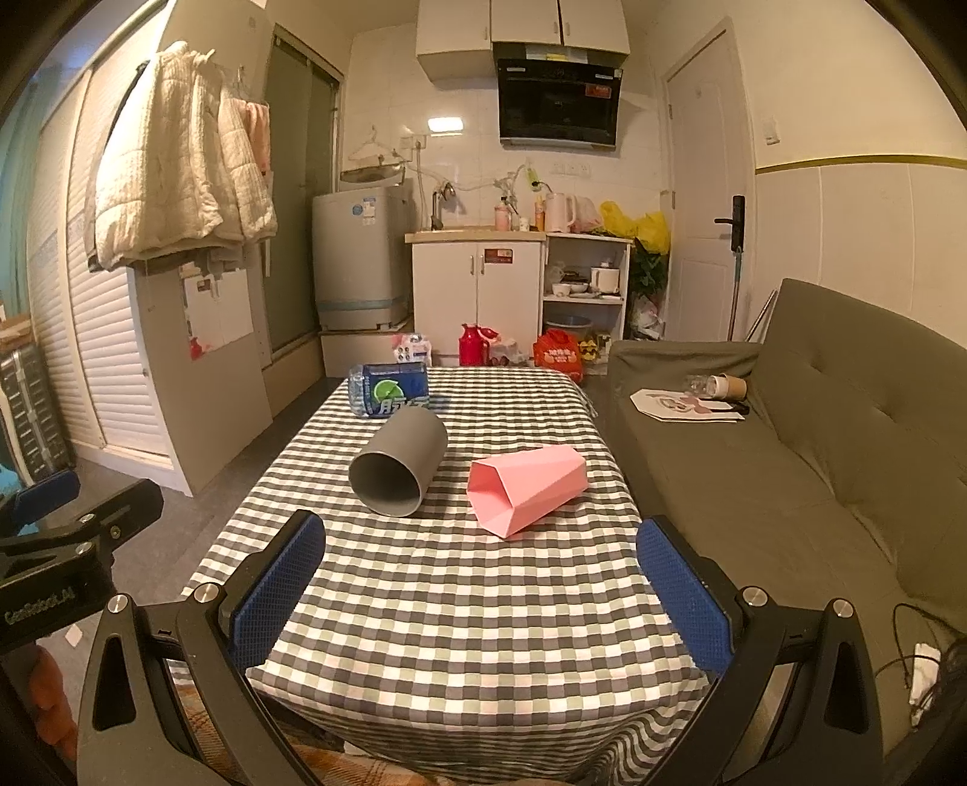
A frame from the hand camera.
gripper opening for the grey cup - 66 millimeters
camera range to the grey cup - 372 millimeters
real length of the grey cup - 113 millimeters
